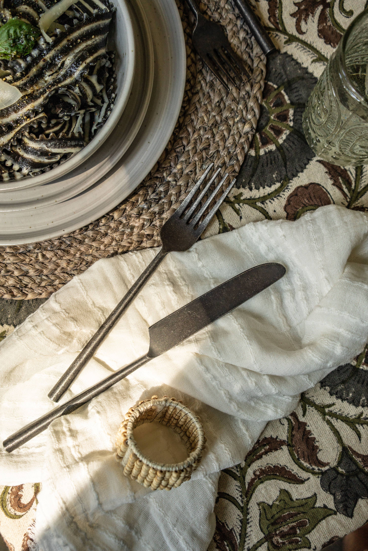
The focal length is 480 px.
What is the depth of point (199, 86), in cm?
34.8
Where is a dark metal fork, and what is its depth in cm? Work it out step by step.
Pixel: (170, 241)
Edges: (51, 398), (227, 173)
Apparent size = √((227 − 51)² + (398 − 173)²) = 286 px
Physical size ≈ 20.5 cm
Distance = focal length × physical size ÷ apparent size = 480 × 20.5 ÷ 286 = 34.4 cm
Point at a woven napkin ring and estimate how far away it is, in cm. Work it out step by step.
Pixel: (172, 420)
Edges: (145, 486), (174, 399)
Apparent size = √((174 − 145)² + (486 − 399)²) = 92 px
Physical size ≈ 5.8 cm
Distance = focal length × physical size ÷ apparent size = 480 × 5.8 ÷ 92 = 30.3 cm
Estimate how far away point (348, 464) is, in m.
0.351
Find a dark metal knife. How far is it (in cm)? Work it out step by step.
Pixel: (166, 337)
Edges: (5, 447), (281, 264)
Apparent size = √((281 − 5)² + (447 − 264)²) = 331 px
Physical size ≈ 22.7 cm
Distance = focal length × physical size ÷ apparent size = 480 × 22.7 ÷ 331 = 32.9 cm
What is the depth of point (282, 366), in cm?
33.0
